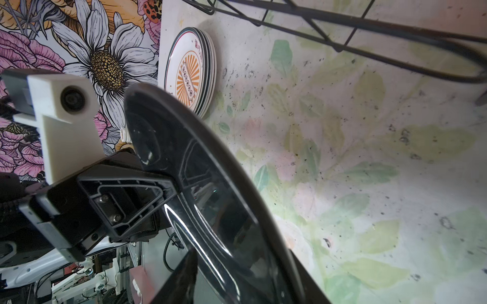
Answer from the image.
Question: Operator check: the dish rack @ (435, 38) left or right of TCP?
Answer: Right

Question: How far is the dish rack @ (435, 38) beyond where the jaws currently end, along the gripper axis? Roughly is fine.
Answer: About 10 cm

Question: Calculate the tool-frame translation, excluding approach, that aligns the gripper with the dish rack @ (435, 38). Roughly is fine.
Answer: Right: 16 cm; up: 11 cm

